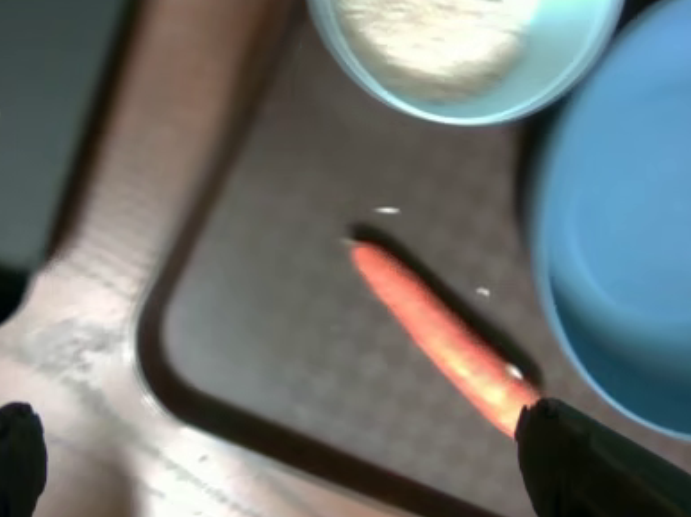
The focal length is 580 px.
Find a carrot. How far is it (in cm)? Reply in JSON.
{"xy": [470, 362], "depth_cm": 26.3}
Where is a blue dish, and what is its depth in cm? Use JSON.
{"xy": [688, 216], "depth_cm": 28.6}
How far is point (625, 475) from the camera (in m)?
0.07
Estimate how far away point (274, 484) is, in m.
0.29
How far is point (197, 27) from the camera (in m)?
0.26
